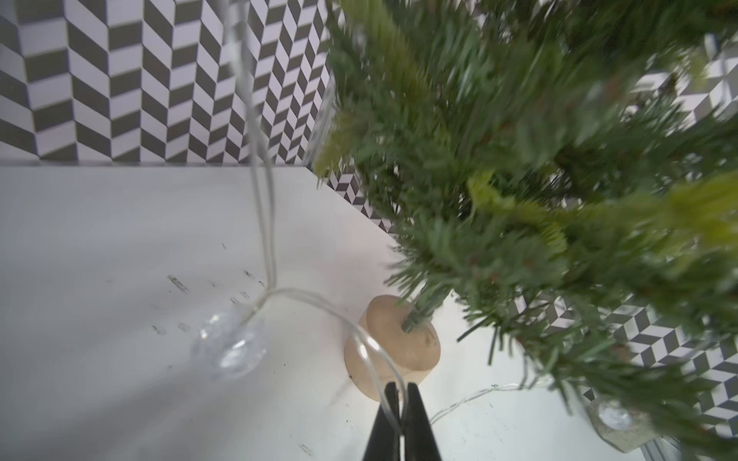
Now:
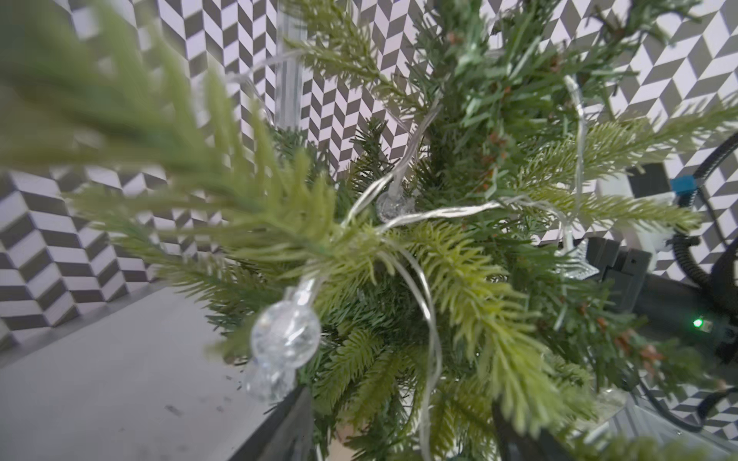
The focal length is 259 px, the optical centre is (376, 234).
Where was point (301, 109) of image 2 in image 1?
hidden
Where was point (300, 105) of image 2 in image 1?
hidden
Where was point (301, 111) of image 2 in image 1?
hidden
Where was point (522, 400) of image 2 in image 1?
moved
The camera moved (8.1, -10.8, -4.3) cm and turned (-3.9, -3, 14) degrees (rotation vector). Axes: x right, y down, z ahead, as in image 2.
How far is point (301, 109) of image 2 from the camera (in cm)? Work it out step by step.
In image 1: hidden, so can't triangulate
Estimated depth ≈ 54.3 cm
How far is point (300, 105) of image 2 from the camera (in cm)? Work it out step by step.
In image 1: hidden, so can't triangulate
Estimated depth ≈ 53.2 cm
